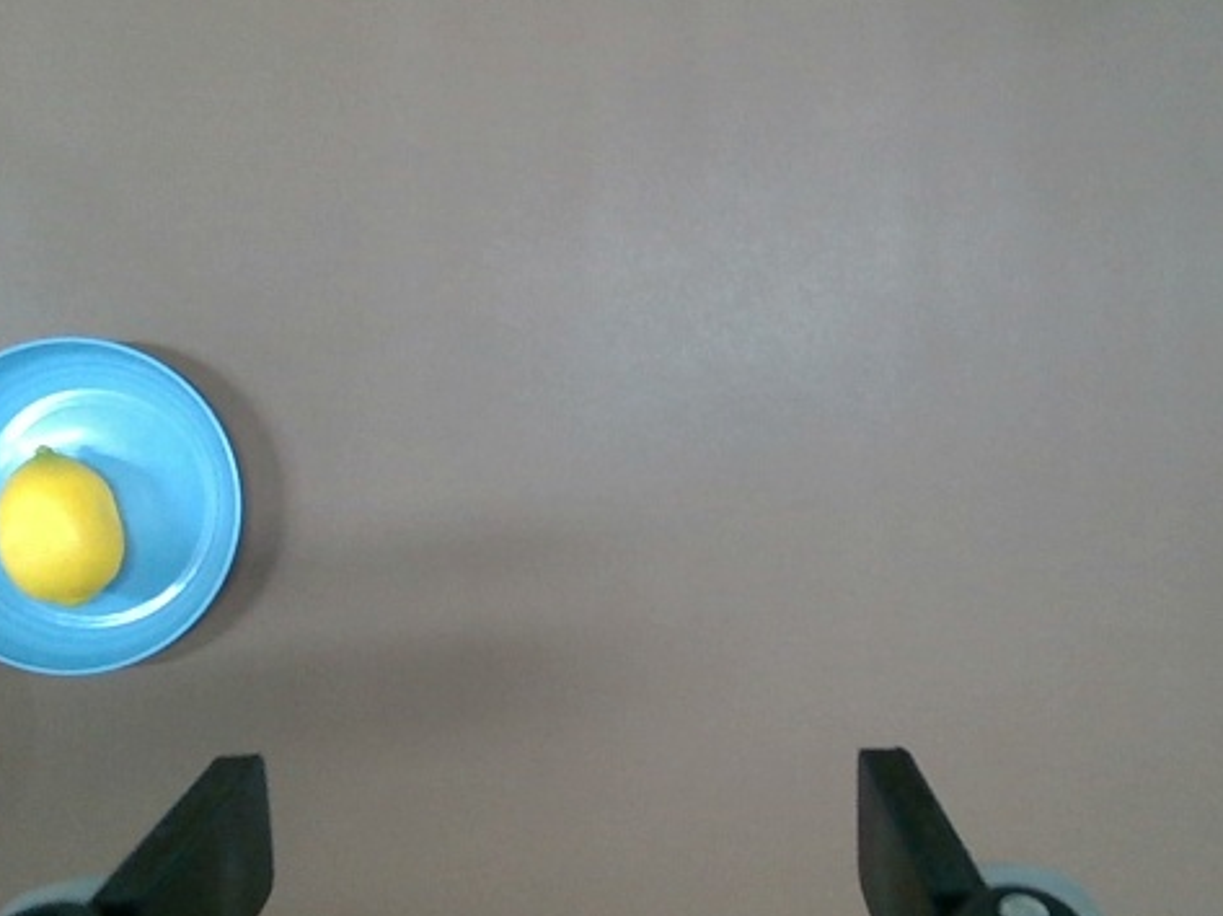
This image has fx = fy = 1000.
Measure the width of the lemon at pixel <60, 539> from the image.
roughly 77 mm

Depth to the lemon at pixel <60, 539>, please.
roughly 547 mm

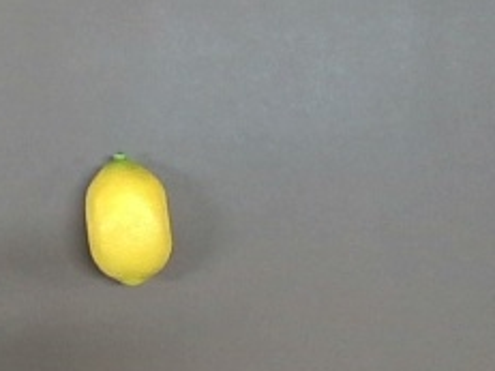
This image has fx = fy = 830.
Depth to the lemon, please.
roughly 566 mm

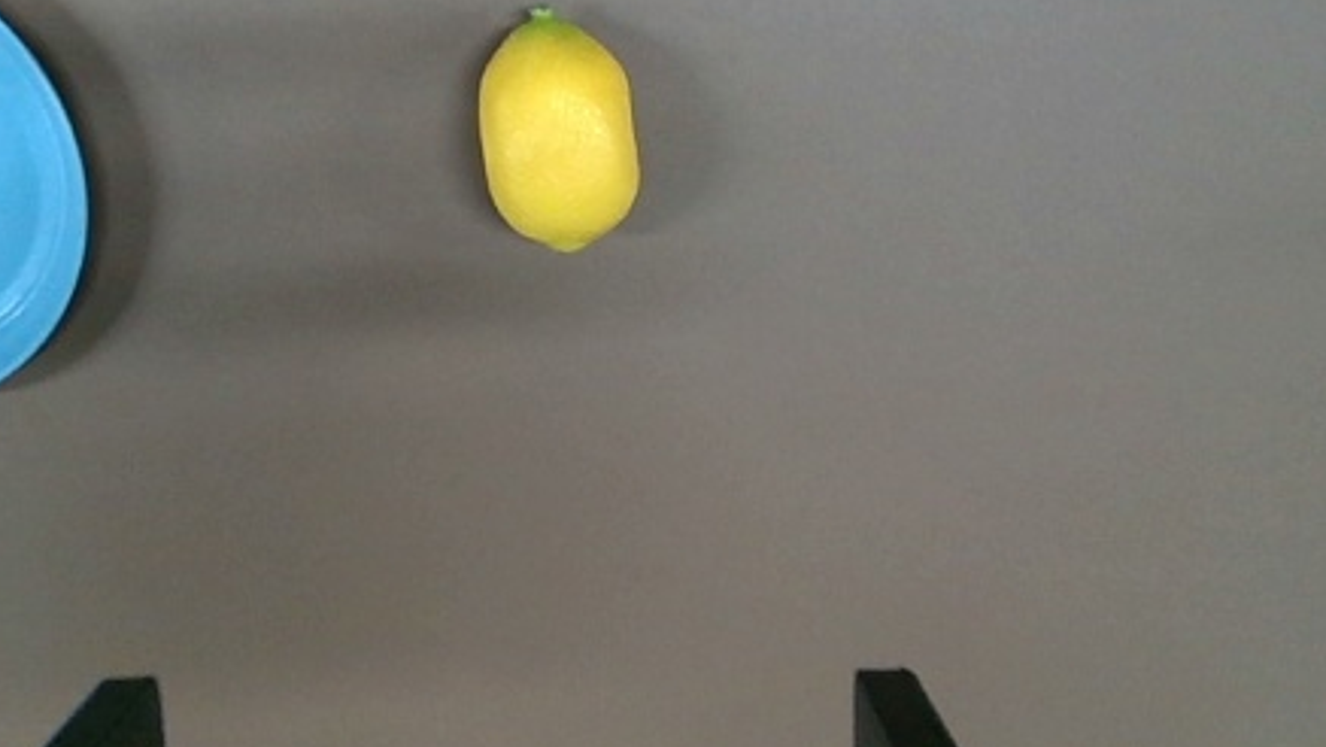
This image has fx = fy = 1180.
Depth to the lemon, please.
roughly 424 mm

